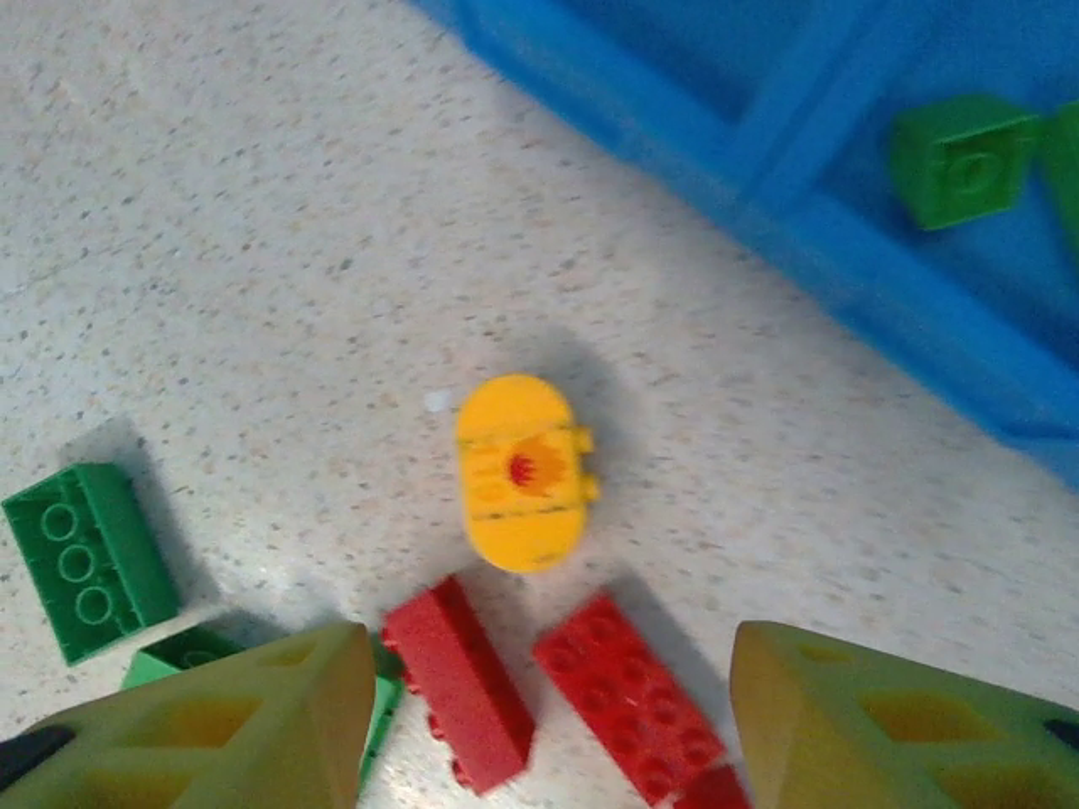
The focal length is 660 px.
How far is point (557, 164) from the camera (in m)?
0.25
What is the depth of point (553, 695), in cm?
23.4
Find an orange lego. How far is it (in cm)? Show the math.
Pixel: (526, 487)
Edges: (517, 374), (538, 568)
Span in pixels = √((538 − 517)² + (568 − 374)²) = 195 px
Physical span ≈ 6.2 cm
Depth = focal length × physical span / span in pixels = 660 × 6.2 / 195 = 21.0 cm
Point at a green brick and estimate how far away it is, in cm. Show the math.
Pixel: (80, 530)
Edges: (56, 474), (125, 635)
Span in pixels = √((125 − 56)² + (635 − 474)²) = 175 px
Physical span ≈ 6.3 cm
Depth = focal length × physical span / span in pixels = 660 × 6.3 / 175 = 23.8 cm
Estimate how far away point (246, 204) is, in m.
0.26
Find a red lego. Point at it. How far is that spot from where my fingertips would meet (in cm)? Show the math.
Where the fingertips would meet: at (551, 656), depth ≈ 9.3 cm
Red lego: at (481, 717), depth ≈ 20.5 cm
Ahead = object depth − fingertip depth = 20.5 − 9.3 = 11.2 cm
Right of the fingertips ≈ -2.0 cm
Down from the fingertips ≈ 6.1 cm
Distance = √(ahead² + right² + down²) = √(11.2² + (-2.0)² + 6.1²) = 12.9 cm
